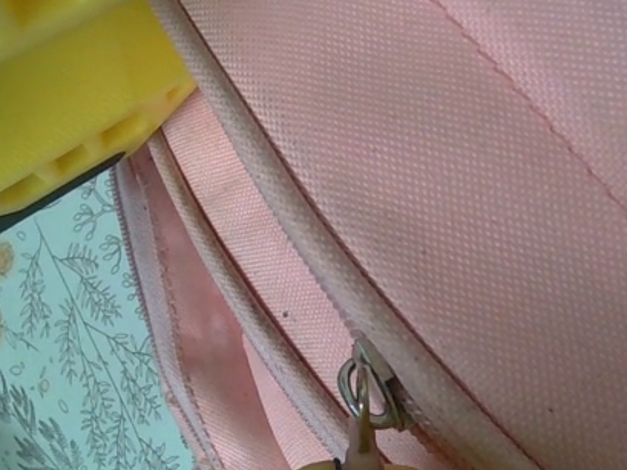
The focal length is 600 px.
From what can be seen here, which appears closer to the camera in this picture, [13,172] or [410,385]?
[410,385]

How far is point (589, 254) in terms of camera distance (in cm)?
6.9

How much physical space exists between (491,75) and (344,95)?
0.019m

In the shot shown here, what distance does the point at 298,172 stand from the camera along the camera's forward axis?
0.086 m

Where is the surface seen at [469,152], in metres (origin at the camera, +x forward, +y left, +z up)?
(0.074, -0.020, 0.010)

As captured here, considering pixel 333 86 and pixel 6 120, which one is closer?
pixel 333 86

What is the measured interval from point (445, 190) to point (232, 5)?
42 millimetres

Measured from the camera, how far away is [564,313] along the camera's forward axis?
0.070 m

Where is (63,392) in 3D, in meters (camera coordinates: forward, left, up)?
(0.297, 0.123, -0.078)

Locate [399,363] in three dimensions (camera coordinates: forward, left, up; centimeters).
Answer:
(7.9, -1.2, -1.7)

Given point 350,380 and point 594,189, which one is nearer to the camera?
point 594,189

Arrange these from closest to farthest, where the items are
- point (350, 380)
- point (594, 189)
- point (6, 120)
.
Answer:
point (594, 189), point (350, 380), point (6, 120)

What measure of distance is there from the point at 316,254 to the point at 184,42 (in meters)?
0.039

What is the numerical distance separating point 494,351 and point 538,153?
0.025 meters

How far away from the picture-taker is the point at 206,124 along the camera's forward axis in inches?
4.63

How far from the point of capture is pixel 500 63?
0.073 metres

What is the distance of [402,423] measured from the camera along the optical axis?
0.276 ft

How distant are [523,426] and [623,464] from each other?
0.041 ft

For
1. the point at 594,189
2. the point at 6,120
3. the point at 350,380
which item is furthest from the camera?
the point at 6,120

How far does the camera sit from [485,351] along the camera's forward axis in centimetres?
7.5

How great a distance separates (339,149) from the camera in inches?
3.24

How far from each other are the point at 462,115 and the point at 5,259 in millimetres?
311

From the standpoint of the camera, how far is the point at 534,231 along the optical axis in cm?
7.1
